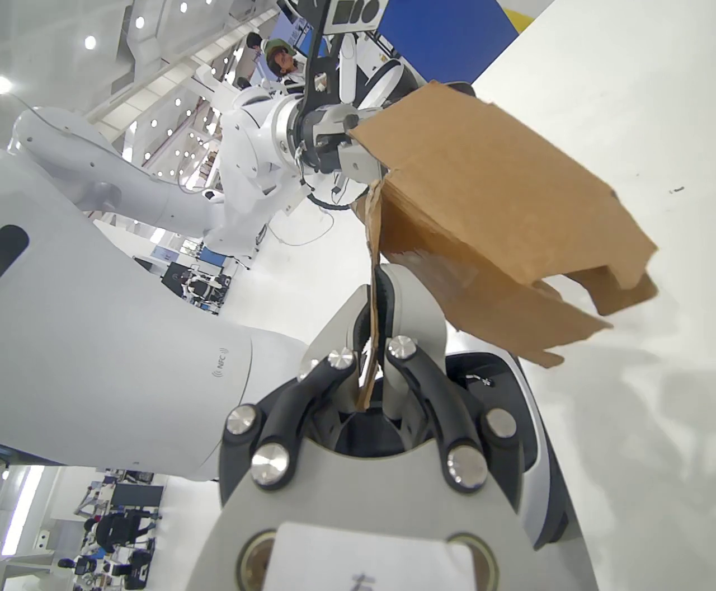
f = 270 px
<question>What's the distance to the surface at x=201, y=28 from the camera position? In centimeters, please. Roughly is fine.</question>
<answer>The camera sees the surface at x=201, y=28 at a depth of 483 cm.</answer>
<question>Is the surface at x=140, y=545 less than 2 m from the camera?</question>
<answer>nope</answer>
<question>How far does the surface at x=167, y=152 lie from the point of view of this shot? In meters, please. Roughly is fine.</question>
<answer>The surface at x=167, y=152 appears at a camera distance of 5.11 m.</answer>
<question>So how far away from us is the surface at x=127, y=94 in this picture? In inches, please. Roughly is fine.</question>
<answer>Looking through the camera, the surface at x=127, y=94 is about 175 in away.</answer>
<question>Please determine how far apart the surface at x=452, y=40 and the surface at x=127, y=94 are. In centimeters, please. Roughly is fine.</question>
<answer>The distance of the surface at x=452, y=40 from the surface at x=127, y=94 is about 630 cm.</answer>
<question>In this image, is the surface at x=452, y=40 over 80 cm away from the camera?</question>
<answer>yep</answer>
